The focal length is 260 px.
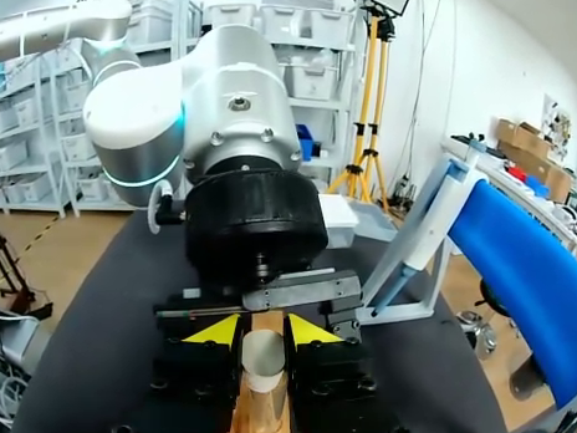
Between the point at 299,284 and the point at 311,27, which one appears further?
the point at 311,27

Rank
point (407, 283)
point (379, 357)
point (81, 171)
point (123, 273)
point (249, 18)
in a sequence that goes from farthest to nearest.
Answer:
point (81, 171) → point (249, 18) → point (407, 283) → point (123, 273) → point (379, 357)

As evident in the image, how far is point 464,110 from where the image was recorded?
218.8 cm

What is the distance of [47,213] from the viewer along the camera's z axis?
1.867 meters

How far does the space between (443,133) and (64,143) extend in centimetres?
358.9

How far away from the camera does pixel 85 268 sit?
1.365 m

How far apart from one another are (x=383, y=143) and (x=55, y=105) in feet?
9.726

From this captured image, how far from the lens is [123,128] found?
0.603 feet

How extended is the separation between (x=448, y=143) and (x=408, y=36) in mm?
1058

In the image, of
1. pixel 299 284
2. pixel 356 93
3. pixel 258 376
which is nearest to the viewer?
pixel 258 376

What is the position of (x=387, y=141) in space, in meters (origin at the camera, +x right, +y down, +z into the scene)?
(0.956, -0.718, 2.324)

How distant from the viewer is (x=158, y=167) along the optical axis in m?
0.240

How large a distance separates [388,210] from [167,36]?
2459mm

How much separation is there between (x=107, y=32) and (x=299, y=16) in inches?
57.82

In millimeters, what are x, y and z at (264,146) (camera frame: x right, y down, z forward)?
(-16, -48, 174)

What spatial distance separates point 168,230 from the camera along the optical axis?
0.555m

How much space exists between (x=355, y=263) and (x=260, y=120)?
1.330 ft

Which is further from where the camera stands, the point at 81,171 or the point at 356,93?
the point at 81,171

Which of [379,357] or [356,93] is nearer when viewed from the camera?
[379,357]

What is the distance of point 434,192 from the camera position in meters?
0.265

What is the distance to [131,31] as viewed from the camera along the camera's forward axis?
1.234 m

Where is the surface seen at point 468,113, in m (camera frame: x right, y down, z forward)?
(1.981, -1.113, 2.207)

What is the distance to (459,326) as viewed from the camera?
0.366 metres
